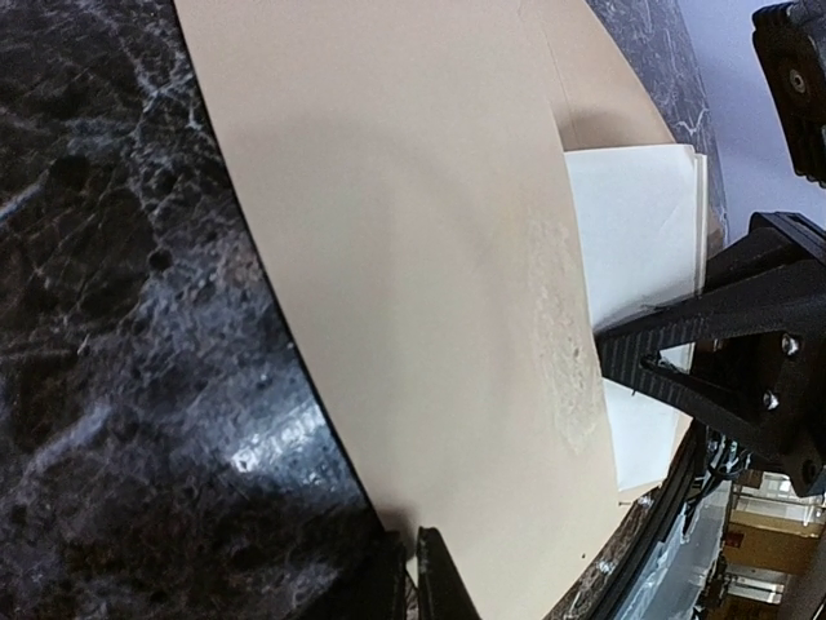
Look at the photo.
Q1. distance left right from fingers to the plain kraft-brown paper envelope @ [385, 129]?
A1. To be in line with the plain kraft-brown paper envelope @ [385, 129], the fingertips should slide 0.6 cm left.

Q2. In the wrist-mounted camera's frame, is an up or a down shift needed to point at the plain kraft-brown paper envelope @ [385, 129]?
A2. For the jaws to point directly at the plain kraft-brown paper envelope @ [385, 129], the camera frame direction is up.

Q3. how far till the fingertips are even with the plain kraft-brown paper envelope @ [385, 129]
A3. Depth-wise, along the approach, the plain kraft-brown paper envelope @ [385, 129] lies in front of the fingers by 3.2 cm.

